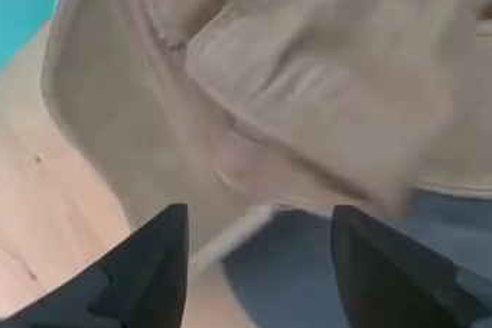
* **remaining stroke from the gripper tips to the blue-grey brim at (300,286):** 6.1 centimetres
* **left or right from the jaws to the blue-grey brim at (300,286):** right
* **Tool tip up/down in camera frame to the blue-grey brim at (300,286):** down
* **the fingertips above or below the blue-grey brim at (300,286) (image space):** above
